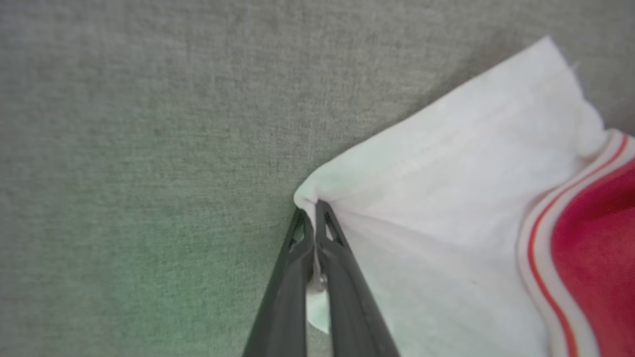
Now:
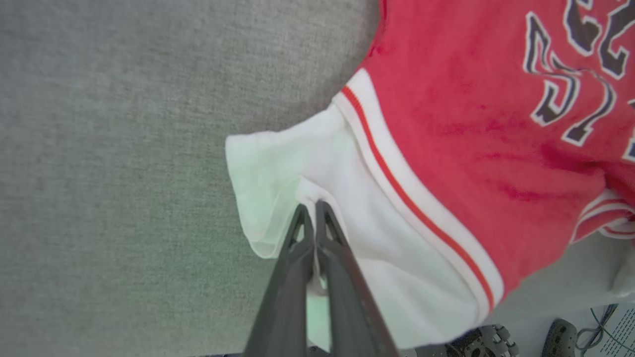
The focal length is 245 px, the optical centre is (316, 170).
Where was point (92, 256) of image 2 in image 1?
out of view
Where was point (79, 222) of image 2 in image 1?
out of view
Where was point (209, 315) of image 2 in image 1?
out of view
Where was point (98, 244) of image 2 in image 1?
out of view
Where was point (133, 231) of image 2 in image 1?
out of view
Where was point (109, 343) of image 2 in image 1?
out of view
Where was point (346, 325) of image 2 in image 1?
on the gripper
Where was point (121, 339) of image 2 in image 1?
out of view
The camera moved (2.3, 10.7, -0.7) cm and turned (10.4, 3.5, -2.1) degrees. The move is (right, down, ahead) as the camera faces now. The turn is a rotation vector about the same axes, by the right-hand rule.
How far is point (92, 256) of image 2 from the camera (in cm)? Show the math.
In image 1: out of view, so can't triangulate
Depth by eye: about 9.9 cm
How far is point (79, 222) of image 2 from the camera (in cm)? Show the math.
In image 1: out of view, so can't triangulate
Depth by eye: about 9.6 cm
